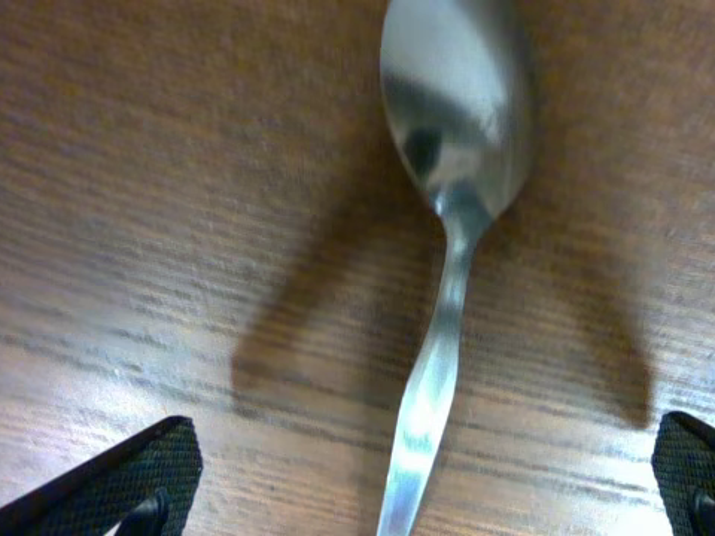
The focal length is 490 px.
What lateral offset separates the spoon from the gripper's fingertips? 5 mm right
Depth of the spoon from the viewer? ~78 mm
